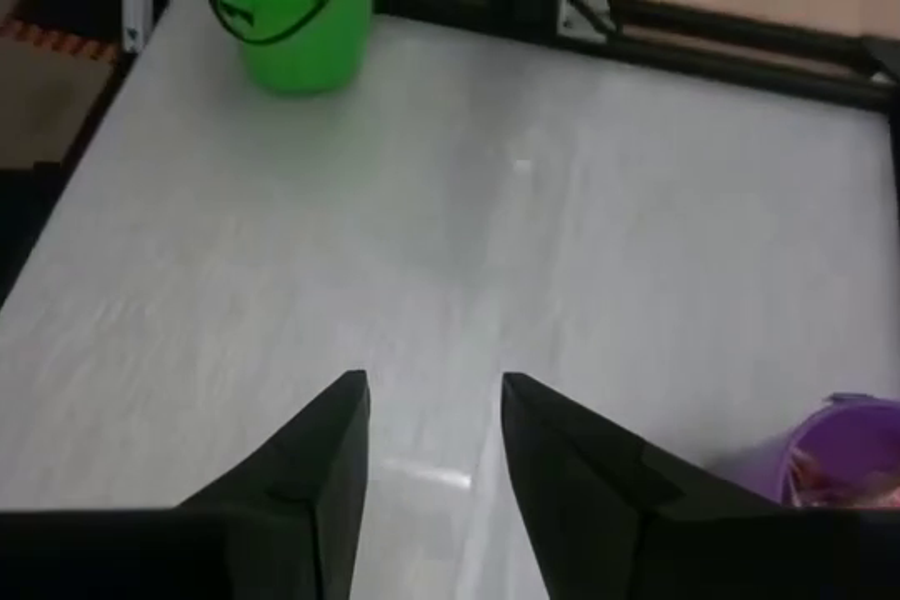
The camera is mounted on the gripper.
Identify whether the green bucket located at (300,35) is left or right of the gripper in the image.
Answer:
Left
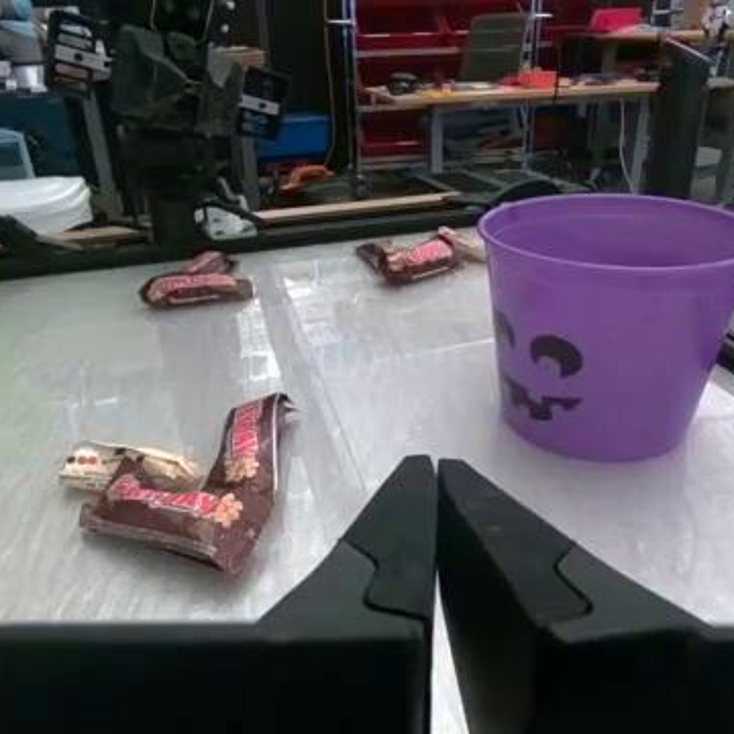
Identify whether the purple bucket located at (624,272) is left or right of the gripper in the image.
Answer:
Right
